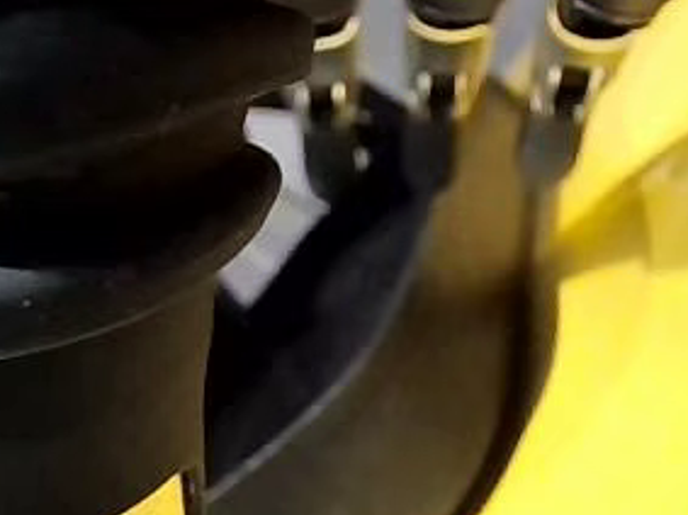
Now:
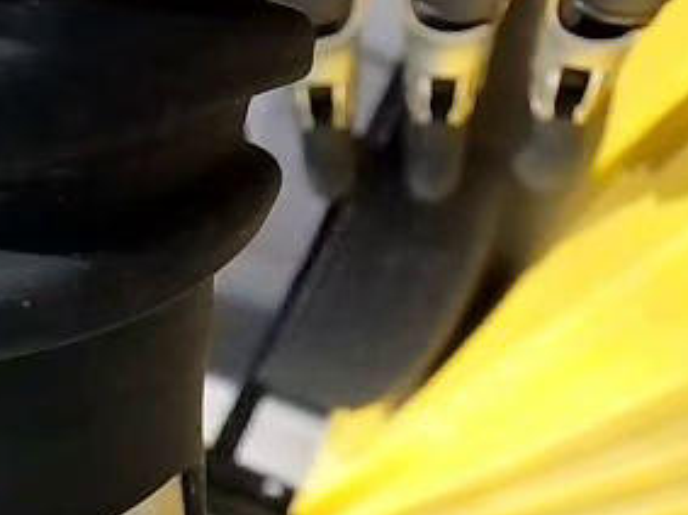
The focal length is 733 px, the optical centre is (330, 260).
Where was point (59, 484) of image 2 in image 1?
on the gripper
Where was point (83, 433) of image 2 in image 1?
on the gripper
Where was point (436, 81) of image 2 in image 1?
on the gripper
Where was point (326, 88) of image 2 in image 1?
on the gripper
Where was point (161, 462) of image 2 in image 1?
on the gripper
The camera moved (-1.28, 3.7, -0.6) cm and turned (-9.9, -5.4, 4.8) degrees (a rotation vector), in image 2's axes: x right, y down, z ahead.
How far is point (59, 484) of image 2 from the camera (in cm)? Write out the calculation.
Match in image 1: it moves with the camera, so can't triangulate
Depth by eye ≈ 7.9 cm
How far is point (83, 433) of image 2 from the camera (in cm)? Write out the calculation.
Match in image 1: it moves with the camera, so can't triangulate
Depth by eye ≈ 7.7 cm
